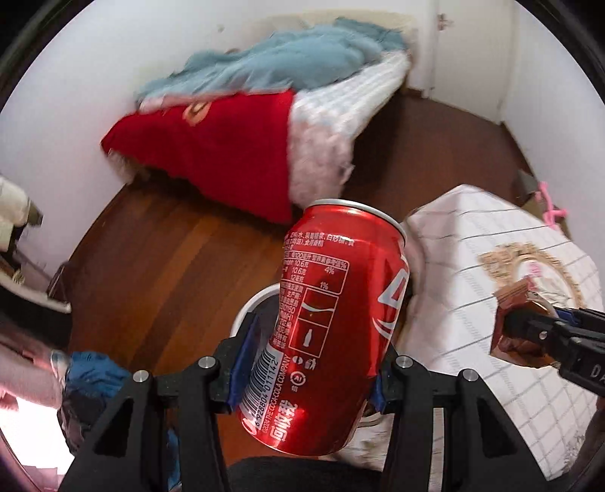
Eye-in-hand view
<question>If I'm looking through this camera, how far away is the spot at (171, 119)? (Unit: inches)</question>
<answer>Approximately 27.8 inches.</answer>
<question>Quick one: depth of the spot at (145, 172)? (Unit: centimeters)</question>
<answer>The camera is 128.5 centimeters from the spot at (145, 172).</answer>
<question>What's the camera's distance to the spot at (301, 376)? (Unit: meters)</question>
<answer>The depth is 0.077 meters.</answer>
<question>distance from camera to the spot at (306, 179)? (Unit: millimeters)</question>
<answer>The camera is 632 millimeters from the spot at (306, 179).</answer>
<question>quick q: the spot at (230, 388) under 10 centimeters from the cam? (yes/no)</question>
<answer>Yes</answer>
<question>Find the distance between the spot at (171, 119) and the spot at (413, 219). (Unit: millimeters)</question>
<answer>roughly 943 millimeters</answer>
